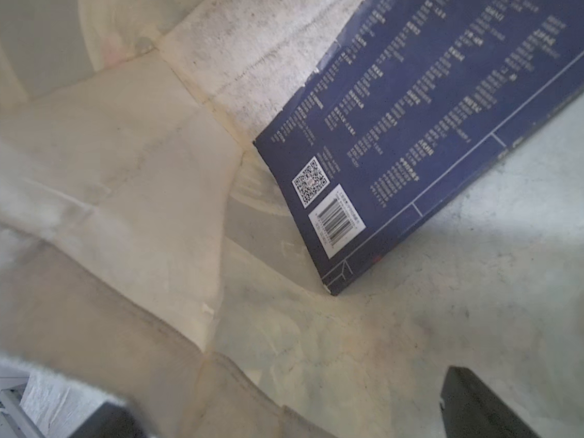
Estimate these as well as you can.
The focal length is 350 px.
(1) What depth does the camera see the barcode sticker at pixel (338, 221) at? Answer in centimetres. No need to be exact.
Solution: 20
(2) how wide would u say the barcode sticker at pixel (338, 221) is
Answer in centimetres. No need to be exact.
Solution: 3
